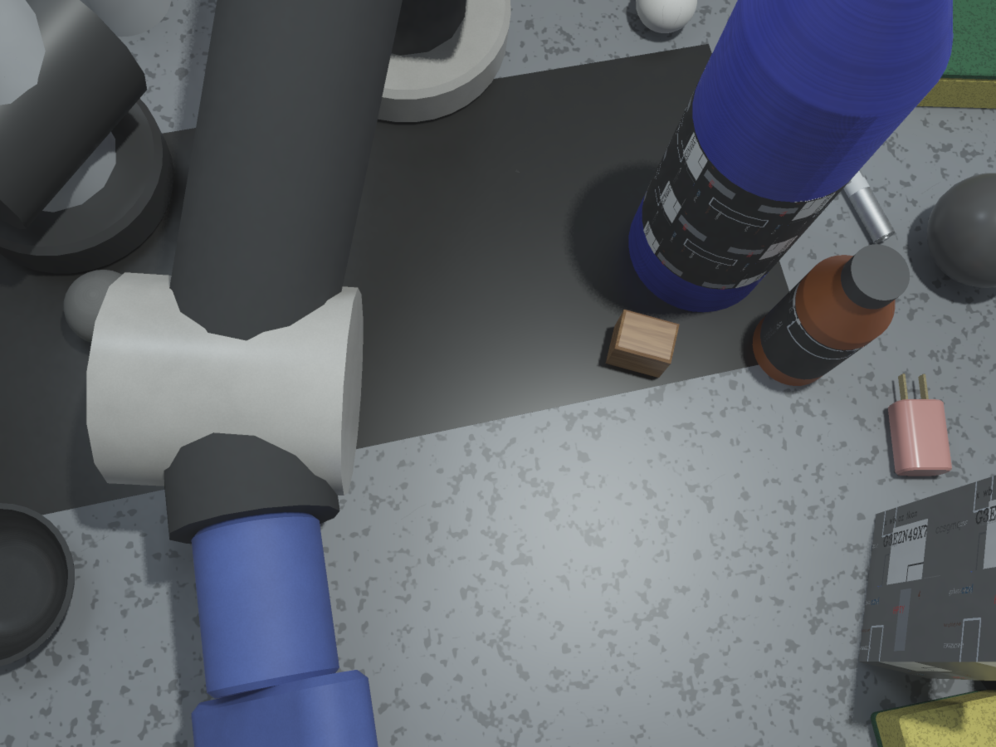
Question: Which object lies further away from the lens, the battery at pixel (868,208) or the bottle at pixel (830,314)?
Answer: the battery

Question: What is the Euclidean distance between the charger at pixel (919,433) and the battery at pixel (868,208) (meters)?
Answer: 0.148 m

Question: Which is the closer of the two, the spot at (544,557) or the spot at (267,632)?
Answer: the spot at (267,632)

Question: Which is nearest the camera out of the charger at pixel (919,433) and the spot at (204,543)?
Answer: the spot at (204,543)

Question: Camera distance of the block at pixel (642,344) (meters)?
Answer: 0.574 m

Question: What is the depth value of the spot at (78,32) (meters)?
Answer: 0.490 m

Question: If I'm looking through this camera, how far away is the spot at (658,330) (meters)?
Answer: 0.577 m

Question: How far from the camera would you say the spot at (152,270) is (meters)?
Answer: 0.599 m

